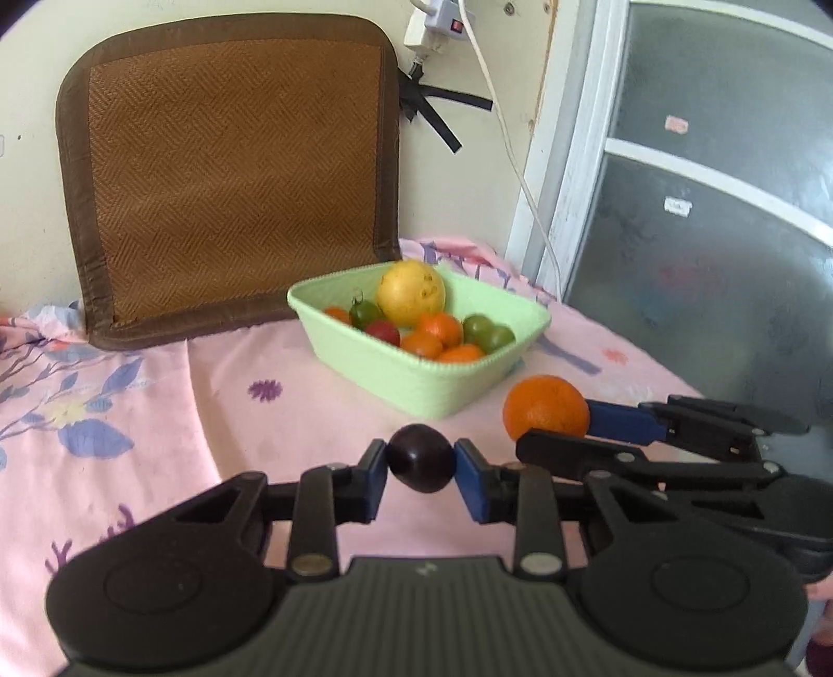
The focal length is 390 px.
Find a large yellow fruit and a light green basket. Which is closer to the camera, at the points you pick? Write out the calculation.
Large yellow fruit: at (412, 290), depth ≈ 34.2 cm
Light green basket: at (426, 389), depth ≈ 23.6 cm
Comparison: 23.6 < 34.2
Answer: light green basket
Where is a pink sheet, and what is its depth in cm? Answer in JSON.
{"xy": [108, 438], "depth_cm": 18.4}
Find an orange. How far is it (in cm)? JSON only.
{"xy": [545, 403], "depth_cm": 17.1}
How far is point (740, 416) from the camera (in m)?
0.147
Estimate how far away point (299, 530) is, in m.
0.071
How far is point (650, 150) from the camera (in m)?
0.425
